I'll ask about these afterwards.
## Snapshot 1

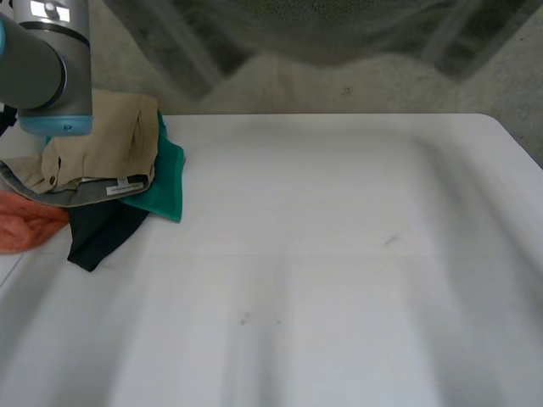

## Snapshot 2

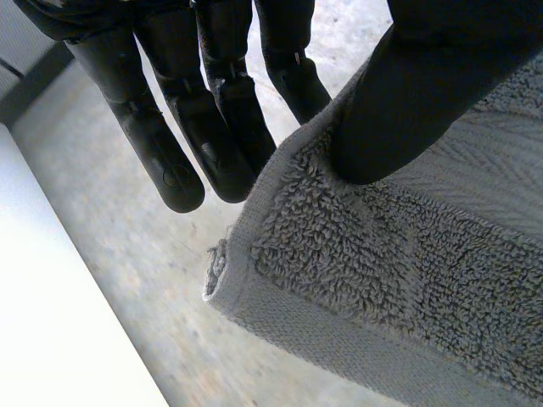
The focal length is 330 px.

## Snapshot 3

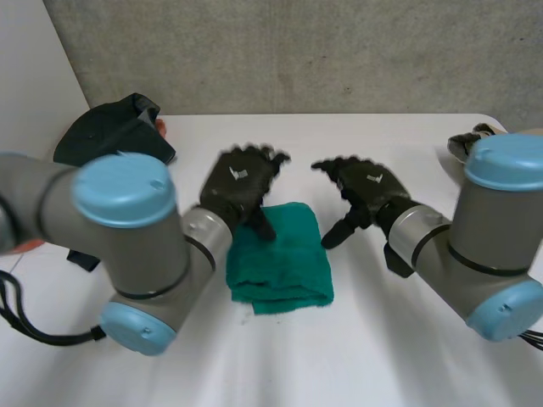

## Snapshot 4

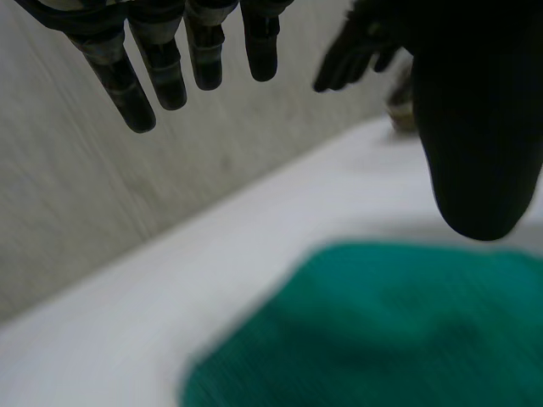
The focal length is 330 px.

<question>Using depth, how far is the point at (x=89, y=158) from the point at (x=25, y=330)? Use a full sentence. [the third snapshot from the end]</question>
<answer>From the point at (x=89, y=158) to the point at (x=25, y=330) it is 542 mm.</answer>
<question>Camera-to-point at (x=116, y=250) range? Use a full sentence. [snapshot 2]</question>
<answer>Looking through the camera, the point at (x=116, y=250) is about 717 mm away.</answer>
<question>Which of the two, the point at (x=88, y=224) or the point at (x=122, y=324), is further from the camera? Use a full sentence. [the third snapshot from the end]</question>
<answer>Of the point at (x=88, y=224) and the point at (x=122, y=324), the one sitting further away is the point at (x=88, y=224).</answer>
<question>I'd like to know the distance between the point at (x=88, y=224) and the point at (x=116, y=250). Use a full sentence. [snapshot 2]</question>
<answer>The Euclidean distance from the point at (x=88, y=224) to the point at (x=116, y=250) measures 130 mm.</answer>
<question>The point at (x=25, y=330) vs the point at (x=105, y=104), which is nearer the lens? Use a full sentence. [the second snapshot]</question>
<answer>Between the point at (x=25, y=330) and the point at (x=105, y=104), the one more in the foreground is the point at (x=25, y=330).</answer>
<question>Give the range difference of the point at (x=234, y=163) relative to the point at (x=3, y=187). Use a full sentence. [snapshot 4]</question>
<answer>Along the optical axis, the point at (x=234, y=163) is offset behind the point at (x=3, y=187) by 211 mm.</answer>
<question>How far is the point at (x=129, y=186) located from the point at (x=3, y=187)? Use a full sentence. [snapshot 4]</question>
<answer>The estimated distance from the point at (x=3, y=187) to the point at (x=129, y=186) is 184 mm.</answer>
